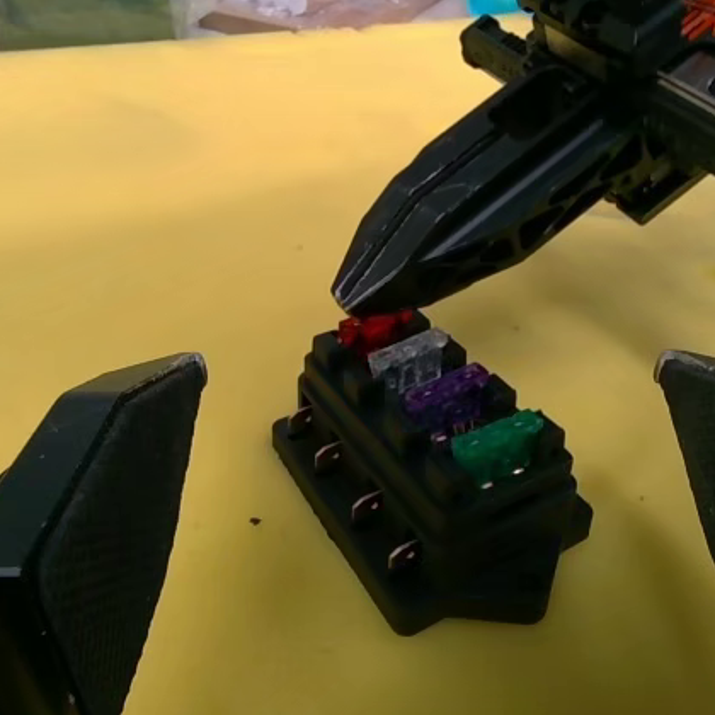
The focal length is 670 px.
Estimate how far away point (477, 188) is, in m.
0.146
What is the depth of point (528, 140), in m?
0.147
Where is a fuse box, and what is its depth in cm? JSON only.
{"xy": [426, 486], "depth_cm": 13.2}
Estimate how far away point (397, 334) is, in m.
0.159
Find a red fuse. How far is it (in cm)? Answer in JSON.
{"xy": [375, 329], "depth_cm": 15.7}
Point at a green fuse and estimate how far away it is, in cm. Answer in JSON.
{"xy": [499, 445], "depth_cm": 13.3}
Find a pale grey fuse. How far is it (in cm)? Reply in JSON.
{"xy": [409, 358], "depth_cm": 14.9}
